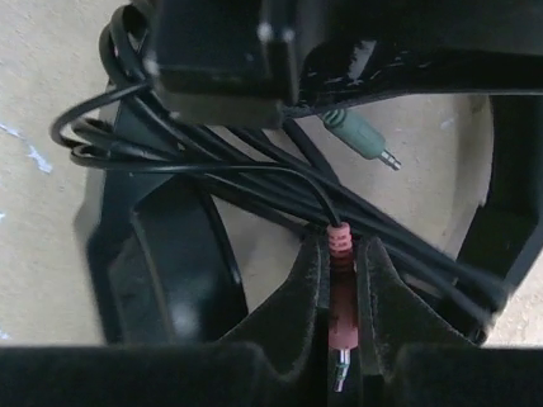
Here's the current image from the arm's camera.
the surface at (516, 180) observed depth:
19.0 centimetres
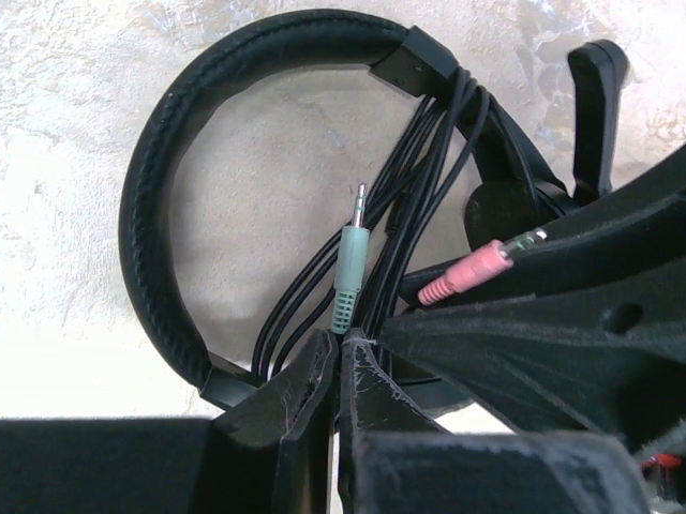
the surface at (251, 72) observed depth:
15.9 centimetres
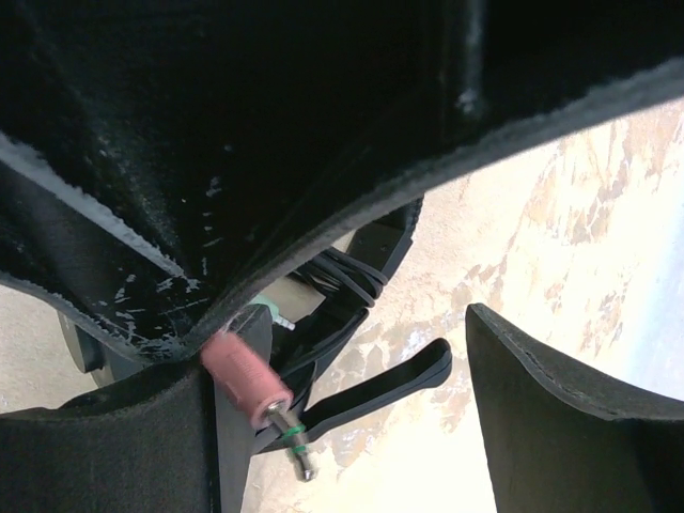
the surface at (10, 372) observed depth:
19.6 centimetres
